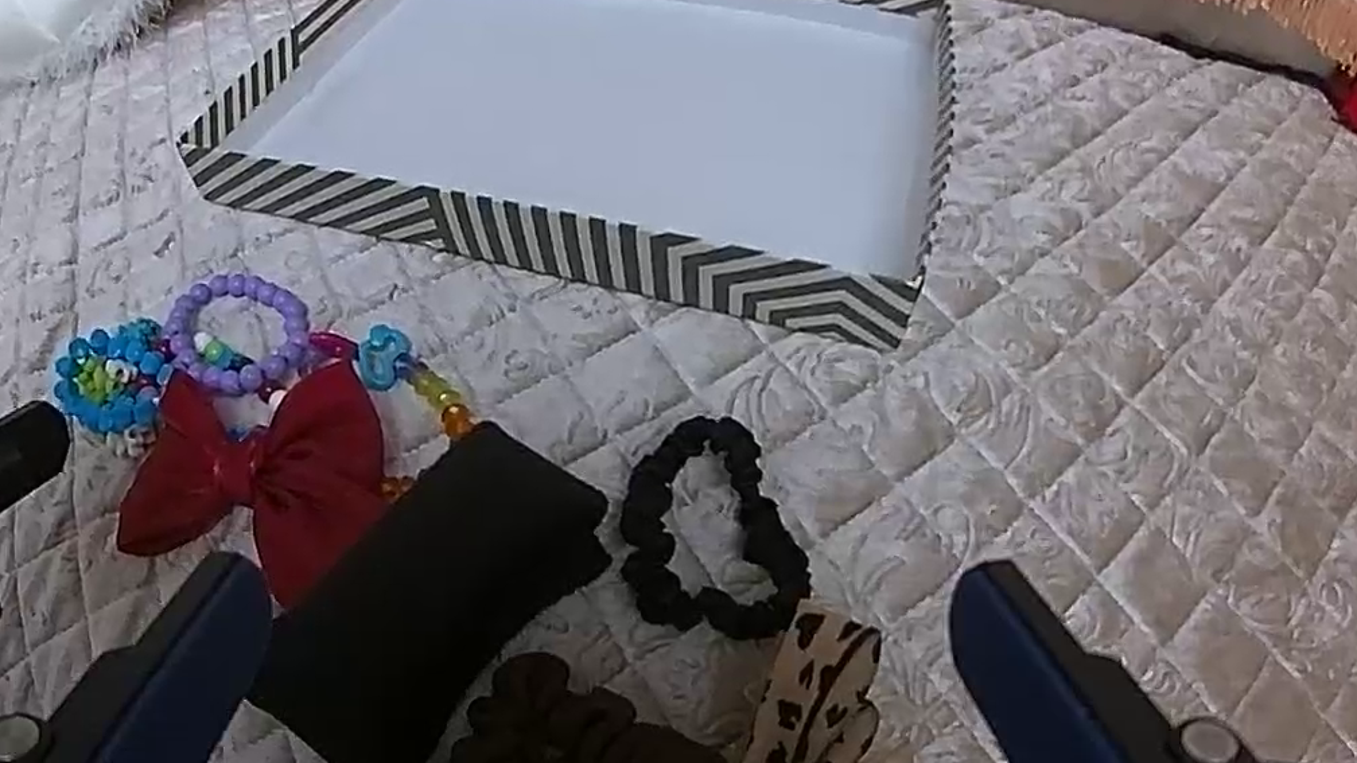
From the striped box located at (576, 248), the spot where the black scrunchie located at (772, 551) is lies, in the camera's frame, 2 in to the right, 4 in down and 3 in back.
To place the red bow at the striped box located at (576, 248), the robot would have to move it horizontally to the right in the image.
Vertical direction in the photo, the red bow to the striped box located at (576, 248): up.
